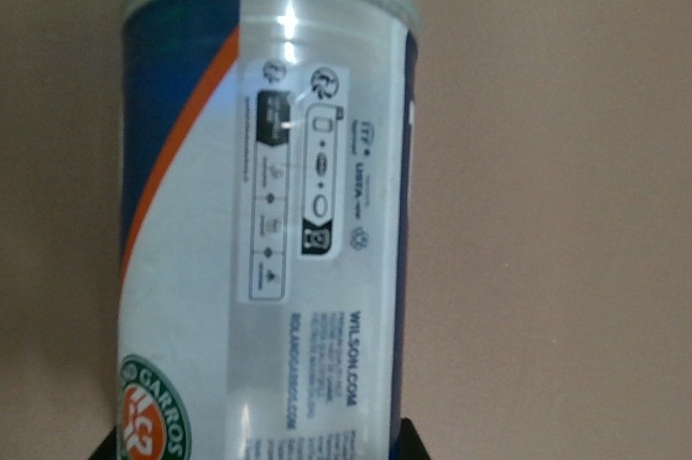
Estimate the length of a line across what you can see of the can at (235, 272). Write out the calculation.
Actual size: about 6.7 cm
Edges: (121, 271), (404, 275)
Apparent size = sqrt((404 - 121)^2 + (275 - 271)^2) = 283 px
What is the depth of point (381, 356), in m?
0.113
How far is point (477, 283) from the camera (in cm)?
19.5
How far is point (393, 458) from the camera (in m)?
0.122
